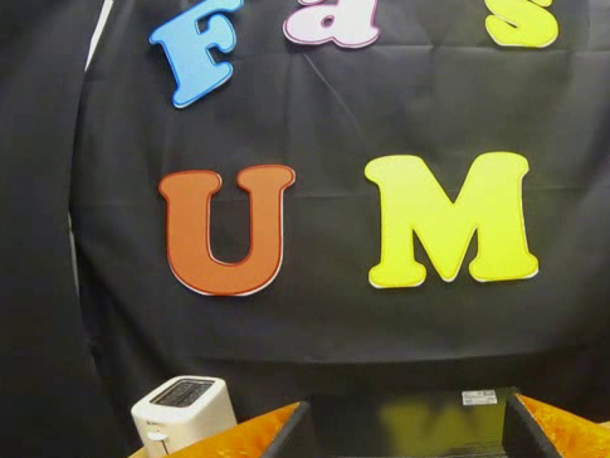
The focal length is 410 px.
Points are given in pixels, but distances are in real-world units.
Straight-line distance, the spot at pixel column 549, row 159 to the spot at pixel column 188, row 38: 35.4 in.
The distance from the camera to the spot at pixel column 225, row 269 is 31.3 in.
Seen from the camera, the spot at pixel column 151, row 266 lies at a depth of 32.5 in.
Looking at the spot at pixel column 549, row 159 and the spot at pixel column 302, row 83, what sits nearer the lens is the spot at pixel column 549, row 159.
